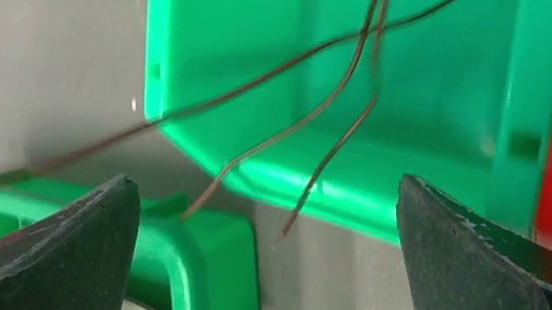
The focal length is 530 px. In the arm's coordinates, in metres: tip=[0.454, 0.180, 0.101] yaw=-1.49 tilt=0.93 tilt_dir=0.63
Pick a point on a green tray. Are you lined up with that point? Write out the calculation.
Green tray: pixel (195, 266)
Going straight down, the gripper lands at: (349, 158)
Error right in the picture: about -0.055 m
Error up in the picture: about -0.047 m
Picture right, in the arm's axes = (cos(yaw), sin(yaw)) = (cos(-1.49), sin(-1.49)) = (0.081, -0.997)
Picture up, in the arm's axes = (-sin(yaw), cos(yaw)) = (0.997, 0.081)
Move = error right * picture right + error up * picture up = -0.055 * (0.081, -0.997) + (-0.047) * (0.997, 0.081) = (-0.051, 0.051) m
Target = tip + move = (0.454, 0.180) + (-0.051, 0.051) = (0.403, 0.231) m
Distance to move = sqrt((-0.051)^2 + 0.051^2) = 0.072 m
Lined up (within 0.02 m)? 0.072 >= 0.02, so no
